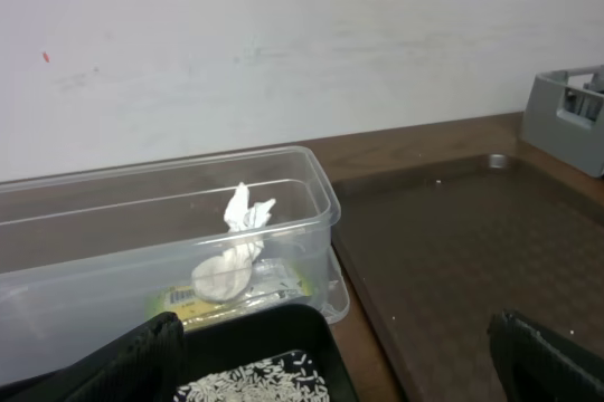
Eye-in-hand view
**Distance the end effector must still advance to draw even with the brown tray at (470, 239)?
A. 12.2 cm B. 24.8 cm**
B

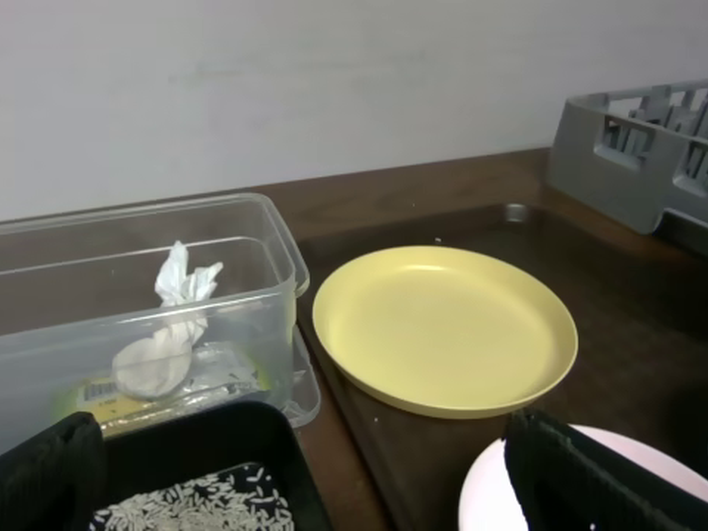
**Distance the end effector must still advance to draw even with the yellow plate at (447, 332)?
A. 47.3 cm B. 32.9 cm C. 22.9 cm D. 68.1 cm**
C

